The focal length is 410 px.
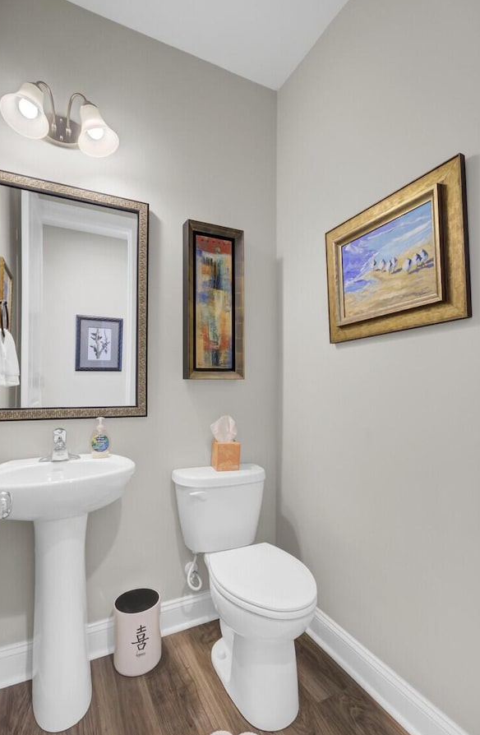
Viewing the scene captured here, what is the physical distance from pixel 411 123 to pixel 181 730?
216cm

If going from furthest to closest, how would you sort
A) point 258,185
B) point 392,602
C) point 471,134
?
point 258,185, point 392,602, point 471,134

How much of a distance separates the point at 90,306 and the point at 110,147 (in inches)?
25.3

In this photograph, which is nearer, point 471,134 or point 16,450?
point 471,134

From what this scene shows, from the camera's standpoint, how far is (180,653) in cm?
171

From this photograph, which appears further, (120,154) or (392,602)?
(120,154)

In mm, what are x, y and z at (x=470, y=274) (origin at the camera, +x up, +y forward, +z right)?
(270, 1213, 669)

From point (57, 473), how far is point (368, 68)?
1929 millimetres

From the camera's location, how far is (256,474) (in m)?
1.83

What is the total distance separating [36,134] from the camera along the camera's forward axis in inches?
61.9

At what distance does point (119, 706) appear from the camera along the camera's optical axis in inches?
56.0

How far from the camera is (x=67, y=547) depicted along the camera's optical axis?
1.42m

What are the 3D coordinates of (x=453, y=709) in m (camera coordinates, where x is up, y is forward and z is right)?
(-1.03, 1.21, 0.64)

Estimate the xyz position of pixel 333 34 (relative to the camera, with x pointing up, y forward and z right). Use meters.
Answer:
(1.42, 1.82, 0.40)

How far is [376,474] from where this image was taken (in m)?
1.53

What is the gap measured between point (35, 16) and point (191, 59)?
670 millimetres

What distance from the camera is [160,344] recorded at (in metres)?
1.87

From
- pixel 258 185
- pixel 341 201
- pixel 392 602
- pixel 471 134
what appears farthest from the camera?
pixel 258 185

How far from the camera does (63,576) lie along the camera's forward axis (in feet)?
4.63

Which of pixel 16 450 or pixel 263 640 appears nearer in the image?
pixel 263 640

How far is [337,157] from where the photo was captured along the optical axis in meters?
1.77

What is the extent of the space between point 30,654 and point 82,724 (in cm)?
37

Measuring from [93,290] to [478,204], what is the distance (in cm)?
141
